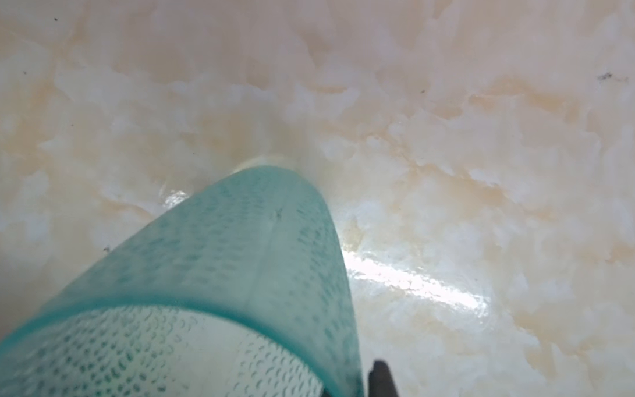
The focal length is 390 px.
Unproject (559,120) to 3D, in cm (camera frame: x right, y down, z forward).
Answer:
(12.2, -3.7, 18.2)

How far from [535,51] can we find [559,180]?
64mm

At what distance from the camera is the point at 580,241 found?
20.2 cm

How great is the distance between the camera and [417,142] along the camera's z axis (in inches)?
7.27

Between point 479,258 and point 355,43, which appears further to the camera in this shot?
point 479,258

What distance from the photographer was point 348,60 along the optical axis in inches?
6.82

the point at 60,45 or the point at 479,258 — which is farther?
the point at 479,258

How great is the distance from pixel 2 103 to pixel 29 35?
0.030 metres

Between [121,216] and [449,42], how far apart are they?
16.9 cm

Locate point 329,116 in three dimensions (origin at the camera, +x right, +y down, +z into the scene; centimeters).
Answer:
(0.6, -3.6, 18.0)

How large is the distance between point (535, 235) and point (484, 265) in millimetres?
31

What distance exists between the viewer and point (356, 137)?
183 mm

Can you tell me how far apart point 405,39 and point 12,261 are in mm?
204

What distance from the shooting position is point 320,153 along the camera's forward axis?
18.5 centimetres

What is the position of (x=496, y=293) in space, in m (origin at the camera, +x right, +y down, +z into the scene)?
(0.099, 0.048, 0.210)

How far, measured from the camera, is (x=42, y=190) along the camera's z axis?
0.188m

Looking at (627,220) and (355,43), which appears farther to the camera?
(627,220)

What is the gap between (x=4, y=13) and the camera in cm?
16.6

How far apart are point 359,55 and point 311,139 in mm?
43

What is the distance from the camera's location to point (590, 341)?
0.221 meters

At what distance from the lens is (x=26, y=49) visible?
6.71 inches
